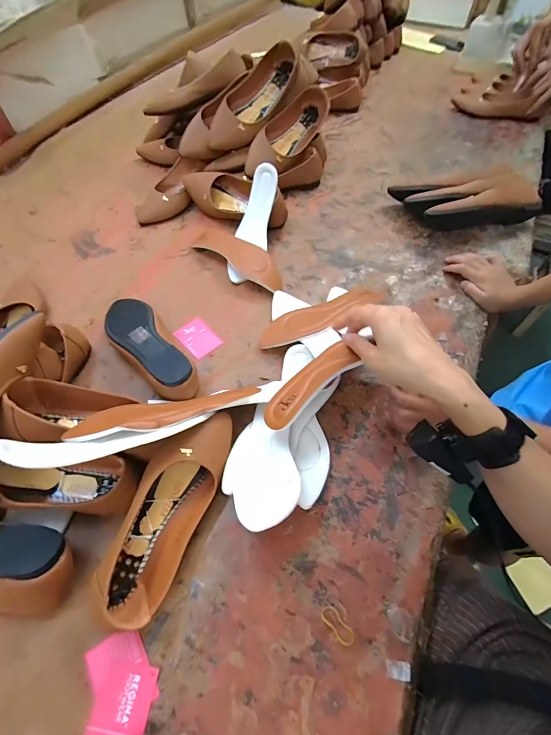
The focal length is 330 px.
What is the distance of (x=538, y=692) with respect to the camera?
0.318 m

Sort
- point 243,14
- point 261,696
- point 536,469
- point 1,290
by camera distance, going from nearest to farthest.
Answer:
point 536,469 < point 261,696 < point 1,290 < point 243,14

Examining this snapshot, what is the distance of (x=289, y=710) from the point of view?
328 mm

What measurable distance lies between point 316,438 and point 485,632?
29.1 cm

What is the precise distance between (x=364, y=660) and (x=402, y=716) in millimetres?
54

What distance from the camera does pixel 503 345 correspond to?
1466 millimetres

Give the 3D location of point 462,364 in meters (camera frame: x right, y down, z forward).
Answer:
(0.298, -0.005, 0.531)

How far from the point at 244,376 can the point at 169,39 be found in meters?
1.334

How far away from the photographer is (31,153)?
2.843 ft

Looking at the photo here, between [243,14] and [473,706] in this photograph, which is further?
[243,14]

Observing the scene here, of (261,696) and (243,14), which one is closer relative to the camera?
(261,696)

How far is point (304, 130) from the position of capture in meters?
0.746

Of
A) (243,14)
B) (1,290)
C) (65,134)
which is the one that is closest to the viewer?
(1,290)

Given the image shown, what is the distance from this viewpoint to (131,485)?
392 millimetres

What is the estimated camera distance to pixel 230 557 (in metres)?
0.397

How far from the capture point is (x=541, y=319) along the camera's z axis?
1319 mm

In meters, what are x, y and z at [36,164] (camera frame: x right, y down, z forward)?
(-0.607, -0.515, 0.849)

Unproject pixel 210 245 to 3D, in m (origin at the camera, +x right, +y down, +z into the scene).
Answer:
(-0.126, -0.239, 0.652)

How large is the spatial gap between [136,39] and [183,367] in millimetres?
1215

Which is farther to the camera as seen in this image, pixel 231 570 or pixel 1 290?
pixel 1 290

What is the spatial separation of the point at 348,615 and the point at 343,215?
0.687 metres

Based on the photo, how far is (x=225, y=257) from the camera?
0.627 metres

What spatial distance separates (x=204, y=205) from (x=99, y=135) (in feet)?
1.512
